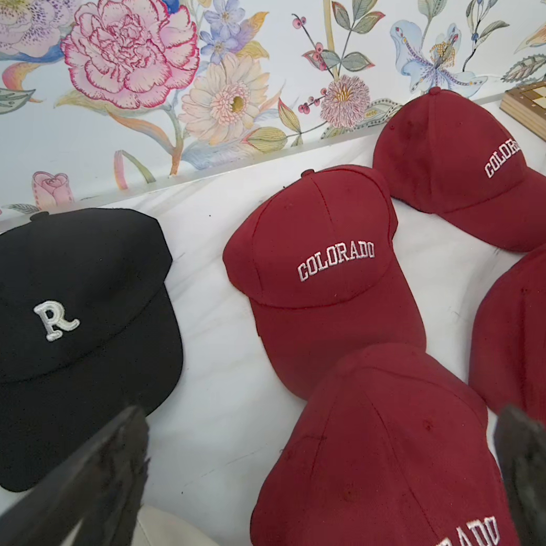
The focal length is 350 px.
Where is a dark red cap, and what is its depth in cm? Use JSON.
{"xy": [308, 256], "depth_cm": 32.4}
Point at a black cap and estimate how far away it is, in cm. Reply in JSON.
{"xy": [63, 339], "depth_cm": 30.0}
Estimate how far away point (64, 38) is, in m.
0.397
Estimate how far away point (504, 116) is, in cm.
59.8
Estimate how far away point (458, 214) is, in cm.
43.6
